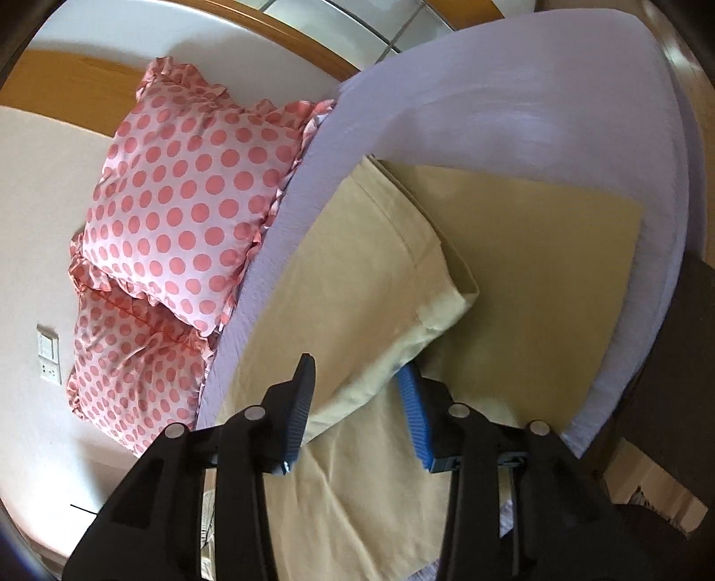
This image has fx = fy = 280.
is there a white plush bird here no
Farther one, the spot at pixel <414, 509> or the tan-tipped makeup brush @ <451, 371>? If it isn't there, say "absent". absent
